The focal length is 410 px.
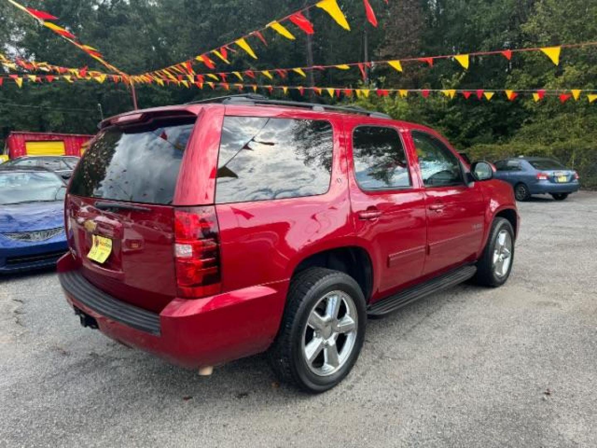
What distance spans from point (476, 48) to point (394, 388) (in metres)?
30.8

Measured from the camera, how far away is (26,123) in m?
41.9

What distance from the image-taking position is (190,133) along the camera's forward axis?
89.0 inches

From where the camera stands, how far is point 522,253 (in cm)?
612

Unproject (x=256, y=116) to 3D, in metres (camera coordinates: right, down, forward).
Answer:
(-0.25, -0.65, 2.50)

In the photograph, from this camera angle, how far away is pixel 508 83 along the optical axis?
23422 mm

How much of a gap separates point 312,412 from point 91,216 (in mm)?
1841

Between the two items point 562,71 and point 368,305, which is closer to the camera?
point 368,305

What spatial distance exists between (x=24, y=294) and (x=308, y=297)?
402 cm

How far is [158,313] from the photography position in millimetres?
2320

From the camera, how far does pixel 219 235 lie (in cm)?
214

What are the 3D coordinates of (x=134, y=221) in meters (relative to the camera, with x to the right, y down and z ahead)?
(-0.90, -0.01, 2.29)

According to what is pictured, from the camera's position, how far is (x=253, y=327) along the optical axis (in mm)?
2293

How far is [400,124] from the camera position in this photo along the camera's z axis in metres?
3.55

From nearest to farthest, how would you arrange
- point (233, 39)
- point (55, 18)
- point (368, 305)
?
1. point (368, 305)
2. point (55, 18)
3. point (233, 39)

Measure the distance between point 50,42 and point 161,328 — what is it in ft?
159

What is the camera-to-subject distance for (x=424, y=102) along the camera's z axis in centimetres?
2491

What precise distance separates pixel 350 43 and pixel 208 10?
12.7m

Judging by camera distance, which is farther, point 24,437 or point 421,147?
point 421,147

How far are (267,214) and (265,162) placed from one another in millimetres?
337

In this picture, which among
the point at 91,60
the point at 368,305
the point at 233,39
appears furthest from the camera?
the point at 91,60

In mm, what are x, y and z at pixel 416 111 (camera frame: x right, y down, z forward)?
(7006, -6686, 24562)

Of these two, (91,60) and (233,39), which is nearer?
(233,39)
